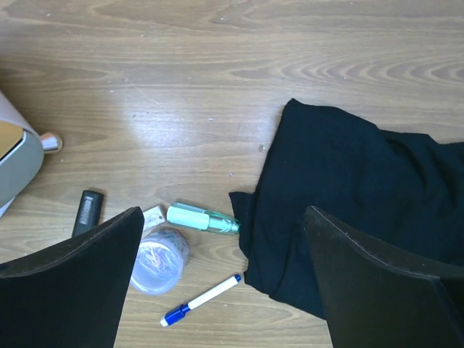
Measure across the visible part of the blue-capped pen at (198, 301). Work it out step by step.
Physical size ≈ 11.3 cm
Opposite edges: (160, 324), (240, 277)
Size in pixels = sqrt((240 - 160)^2 + (324 - 277)^2) = 93 px
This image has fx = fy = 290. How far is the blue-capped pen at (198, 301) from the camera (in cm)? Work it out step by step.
Distance from the camera = focal length * physical size / size in pixels = 290 * 11.3 / 93 = 35.2 cm
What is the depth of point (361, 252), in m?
0.085
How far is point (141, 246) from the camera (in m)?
0.291
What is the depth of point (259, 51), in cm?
32.2
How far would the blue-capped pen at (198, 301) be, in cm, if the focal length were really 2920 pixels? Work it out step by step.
Distance from the camera = focal length * physical size / size in pixels = 2920 * 11.3 / 93 = 354.8 cm
